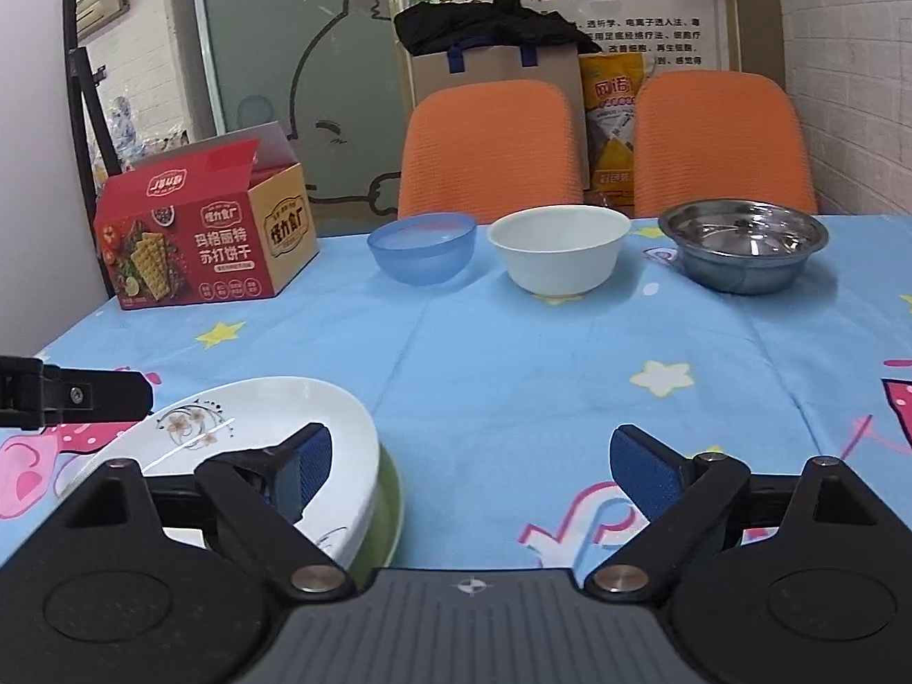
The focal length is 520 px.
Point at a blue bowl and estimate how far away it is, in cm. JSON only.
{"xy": [426, 249], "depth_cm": 40.8}
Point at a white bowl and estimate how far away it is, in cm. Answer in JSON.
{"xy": [576, 265], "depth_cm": 36.0}
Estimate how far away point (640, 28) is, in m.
1.174
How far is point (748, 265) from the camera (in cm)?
32.5
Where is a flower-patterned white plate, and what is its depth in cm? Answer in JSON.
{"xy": [253, 411], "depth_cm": 25.5}
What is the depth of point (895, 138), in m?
0.649
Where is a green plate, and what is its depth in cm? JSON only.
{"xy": [379, 542], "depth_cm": 17.9}
